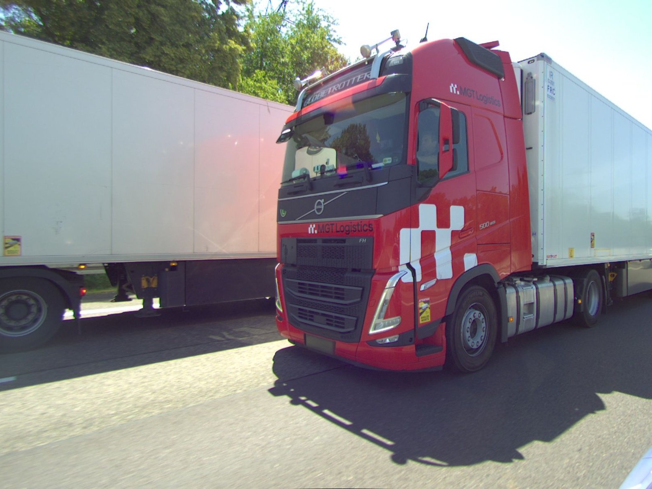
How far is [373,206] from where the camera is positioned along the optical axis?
183 inches

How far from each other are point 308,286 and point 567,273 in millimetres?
4193

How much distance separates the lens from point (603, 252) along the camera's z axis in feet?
22.9

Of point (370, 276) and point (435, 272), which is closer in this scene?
point (435, 272)

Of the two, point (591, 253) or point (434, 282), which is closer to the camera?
point (434, 282)

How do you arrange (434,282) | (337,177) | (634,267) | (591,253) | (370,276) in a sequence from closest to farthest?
(434,282)
(370,276)
(337,177)
(591,253)
(634,267)

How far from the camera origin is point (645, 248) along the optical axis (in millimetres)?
8605

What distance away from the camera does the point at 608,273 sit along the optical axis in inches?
288

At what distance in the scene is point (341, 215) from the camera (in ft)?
16.7

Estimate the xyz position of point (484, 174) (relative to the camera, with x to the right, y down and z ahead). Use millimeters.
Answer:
(1867, -789, 4666)

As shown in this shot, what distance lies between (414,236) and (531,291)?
7.76ft

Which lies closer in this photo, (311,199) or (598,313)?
(311,199)

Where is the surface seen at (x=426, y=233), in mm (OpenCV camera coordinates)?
(1052, -112, 4165)

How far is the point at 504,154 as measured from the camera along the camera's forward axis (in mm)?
4995

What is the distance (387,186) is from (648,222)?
25.6 ft

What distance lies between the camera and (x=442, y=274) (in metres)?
4.22

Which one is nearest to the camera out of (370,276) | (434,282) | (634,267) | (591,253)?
(434,282)

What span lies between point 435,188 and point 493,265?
49.2 inches

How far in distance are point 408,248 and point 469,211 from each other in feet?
2.94

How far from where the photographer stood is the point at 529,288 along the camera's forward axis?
213 inches

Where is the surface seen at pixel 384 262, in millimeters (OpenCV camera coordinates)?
(662, 190, 4498)

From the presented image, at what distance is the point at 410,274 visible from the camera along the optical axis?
4.21m

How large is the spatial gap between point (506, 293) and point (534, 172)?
167 centimetres
